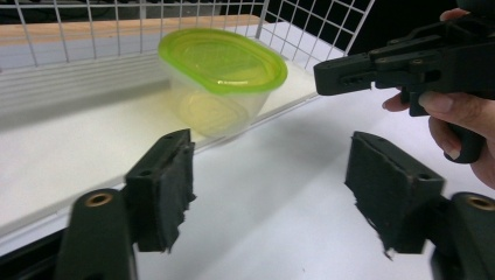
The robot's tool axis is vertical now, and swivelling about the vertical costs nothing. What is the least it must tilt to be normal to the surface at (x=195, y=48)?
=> About 21°
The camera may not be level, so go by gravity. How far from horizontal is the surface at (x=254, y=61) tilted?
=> About 24°
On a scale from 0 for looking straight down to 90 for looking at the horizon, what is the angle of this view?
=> About 49°
